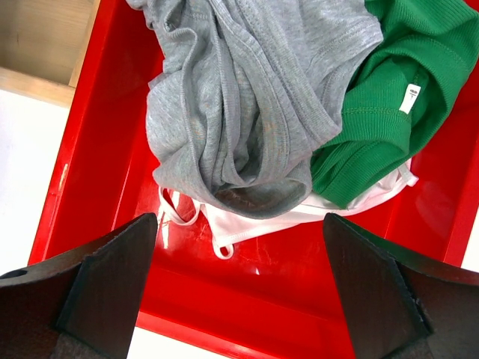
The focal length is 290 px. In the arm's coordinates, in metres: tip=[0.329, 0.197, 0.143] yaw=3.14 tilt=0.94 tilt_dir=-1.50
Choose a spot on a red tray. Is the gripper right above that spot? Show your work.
Red tray: at (263, 303)
Where the gripper would land: (247, 216)
Offset right in the image ~ 0.007 m
Offset up in the image ~ -0.081 m
Image right, in the arm's axes = (cos(yaw), sin(yaw)) = (cos(3.14), sin(3.14)) = (-1.000, 0.002)
Image up, in the arm's axes = (-sin(yaw), cos(yaw)) = (-0.002, -1.000)
Move = offset right * image right + offset up * image up = 0.007 * (-1.000, 0.002) + (-0.081) * (-0.002, -1.000) = (-0.007, 0.081) m
Goal = tip + move = (0.329, 0.197) + (-0.007, 0.081) = (0.322, 0.278) m
Distance to move = sqrt((-0.007)**2 + 0.081**2) = 0.081 m
Lined up (within 0.02 m)? 0.081 >= 0.02, so no
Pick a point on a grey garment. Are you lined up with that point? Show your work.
Grey garment: at (247, 96)
Where the gripper would land: (247, 216)
Offset right in the image ~ 0.005 m
Offset up in the image ~ 0.066 m
Image right, in the arm's axes = (cos(yaw), sin(yaw)) = (cos(3.14), sin(3.14)) = (-1.000, 0.002)
Image up, in the arm's axes = (-sin(yaw), cos(yaw)) = (-0.002, -1.000)
Move = offset right * image right + offset up * image up = 0.005 * (-1.000, 0.002) + 0.066 * (-0.002, -1.000) = (-0.005, -0.066) m
Goal = tip + move = (0.329, 0.197) + (-0.005, -0.066) = (0.324, 0.131) m
Distance to move = sqrt((-0.005)**2 + (-0.066)**2) = 0.066 m
Lined up (within 0.02 m)? 0.066 >= 0.02, so no
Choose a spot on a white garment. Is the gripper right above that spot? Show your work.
White garment: at (232, 228)
Where the gripper would land: (247, 216)
Offset right in the image ~ -0.020 m
Offset up in the image ~ -0.014 m
Image right, in the arm's axes = (cos(yaw), sin(yaw)) = (cos(3.14), sin(3.14)) = (-1.000, 0.002)
Image up, in the arm's axes = (-sin(yaw), cos(yaw)) = (-0.002, -1.000)
Move = offset right * image right + offset up * image up = -0.020 * (-1.000, 0.002) + (-0.014) * (-0.002, -1.000) = (0.020, 0.014) m
Goal = tip + move = (0.329, 0.197) + (0.020, 0.014) = (0.349, 0.211) m
Distance to move = sqrt(0.020**2 + 0.014**2) = 0.024 m
Lined up (within 0.02 m)? 0.024 >= 0.02, so no
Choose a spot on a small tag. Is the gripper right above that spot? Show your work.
Small tag: at (413, 90)
Where the gripper would land: (247, 216)
Offset right in the image ~ 0.112 m
Offset up in the image ~ 0.083 m
Image right, in the arm's axes = (cos(yaw), sin(yaw)) = (cos(3.14), sin(3.14)) = (-1.000, 0.002)
Image up, in the arm's axes = (-sin(yaw), cos(yaw)) = (-0.002, -1.000)
Move = offset right * image right + offset up * image up = 0.112 * (-1.000, 0.002) + 0.083 * (-0.002, -1.000) = (-0.112, -0.083) m
Goal = tip + move = (0.329, 0.197) + (-0.112, -0.083) = (0.217, 0.114) m
Distance to move = sqrt((-0.112)**2 + (-0.083)**2) = 0.139 m
Lined up (within 0.02 m)? 0.139 >= 0.02, so no
